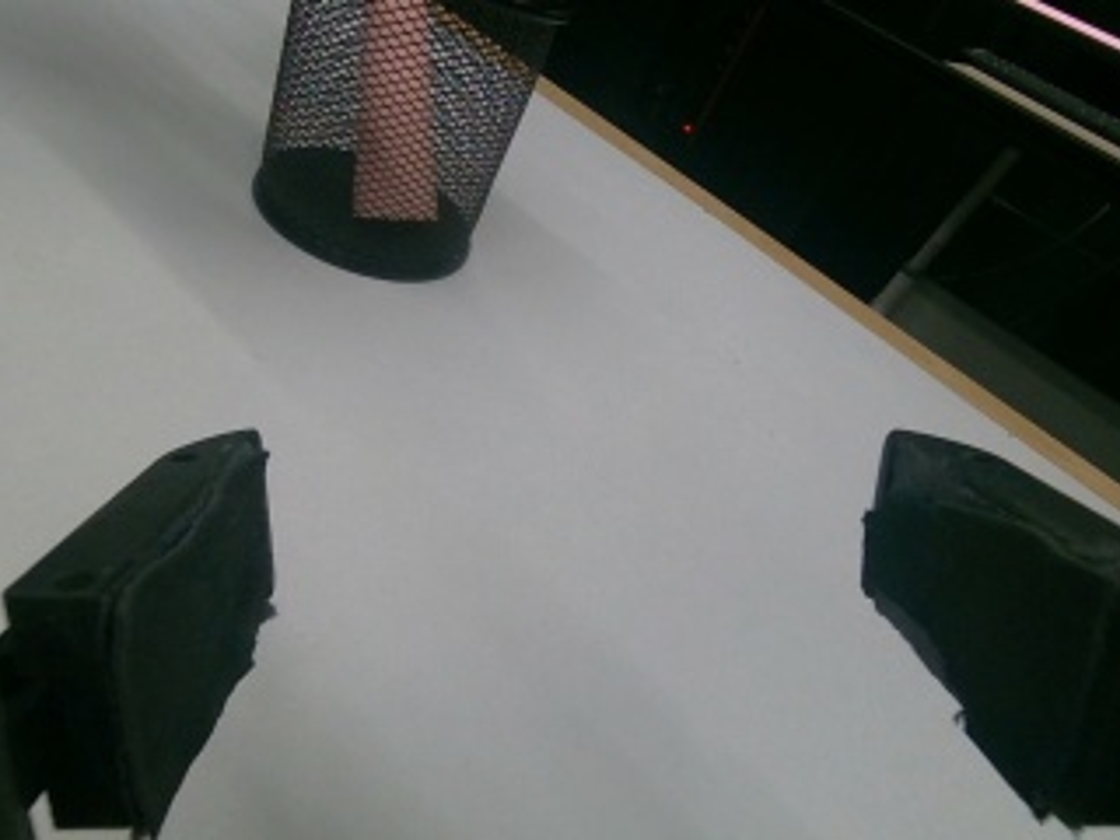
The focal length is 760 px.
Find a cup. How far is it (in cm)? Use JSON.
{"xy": [386, 141], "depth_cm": 23.6}
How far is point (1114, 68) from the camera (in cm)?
127.0
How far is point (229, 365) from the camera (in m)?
0.208
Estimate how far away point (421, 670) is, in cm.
16.3
